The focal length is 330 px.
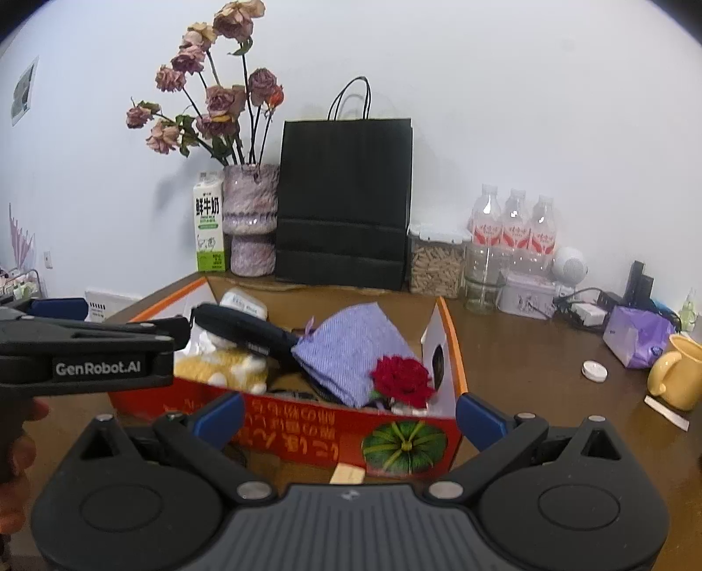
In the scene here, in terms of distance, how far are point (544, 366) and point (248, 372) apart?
0.381 metres

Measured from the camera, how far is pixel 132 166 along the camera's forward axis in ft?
2.590

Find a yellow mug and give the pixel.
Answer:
[678, 378]

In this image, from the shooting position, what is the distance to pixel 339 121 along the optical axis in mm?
541

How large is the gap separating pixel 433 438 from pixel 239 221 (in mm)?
595

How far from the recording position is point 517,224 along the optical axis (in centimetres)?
59.4

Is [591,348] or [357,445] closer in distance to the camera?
[357,445]

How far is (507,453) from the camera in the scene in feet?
0.225

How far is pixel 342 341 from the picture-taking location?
315 millimetres

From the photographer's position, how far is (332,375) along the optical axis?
27.8cm

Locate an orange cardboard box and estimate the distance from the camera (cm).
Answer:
[290, 433], 22.8 cm

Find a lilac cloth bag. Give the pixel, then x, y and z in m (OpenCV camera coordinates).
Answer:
(356, 347), at (0.004, 0.029, 0.313)

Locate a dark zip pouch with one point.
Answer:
[246, 330]

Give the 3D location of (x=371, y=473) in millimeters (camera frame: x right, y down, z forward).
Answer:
(15, 122, 235)

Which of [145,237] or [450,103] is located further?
[145,237]

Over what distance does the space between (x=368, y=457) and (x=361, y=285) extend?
1.457ft

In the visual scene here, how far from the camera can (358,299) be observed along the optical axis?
42.9cm

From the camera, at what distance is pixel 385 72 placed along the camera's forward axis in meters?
0.563

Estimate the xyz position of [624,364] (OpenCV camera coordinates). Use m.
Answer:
(0.439, 0.077, 0.386)

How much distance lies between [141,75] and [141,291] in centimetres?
75.2

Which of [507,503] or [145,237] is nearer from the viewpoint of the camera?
[507,503]
